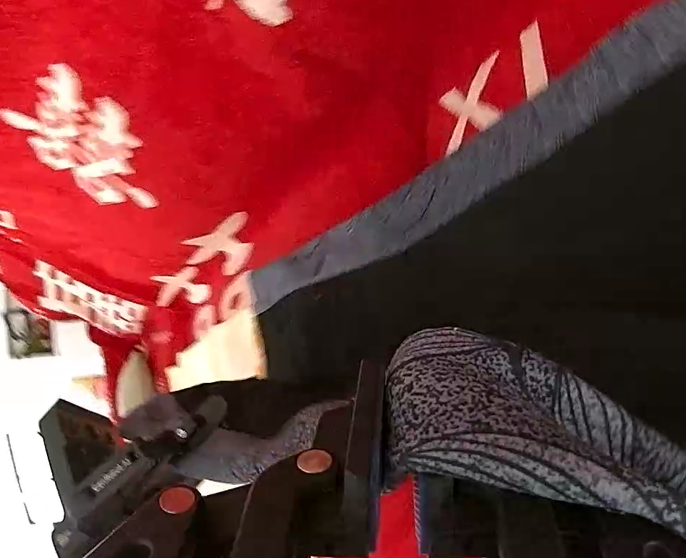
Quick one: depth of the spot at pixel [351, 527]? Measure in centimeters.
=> 7.0 cm
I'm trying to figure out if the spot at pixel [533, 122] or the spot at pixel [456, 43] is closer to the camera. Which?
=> the spot at pixel [533, 122]
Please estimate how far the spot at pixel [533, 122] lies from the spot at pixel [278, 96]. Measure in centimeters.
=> 19.1 cm
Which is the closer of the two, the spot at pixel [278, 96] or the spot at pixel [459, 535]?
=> the spot at pixel [459, 535]
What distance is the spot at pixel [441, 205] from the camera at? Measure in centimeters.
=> 27.3 cm
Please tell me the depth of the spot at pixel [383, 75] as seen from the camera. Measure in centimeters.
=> 28.4 cm
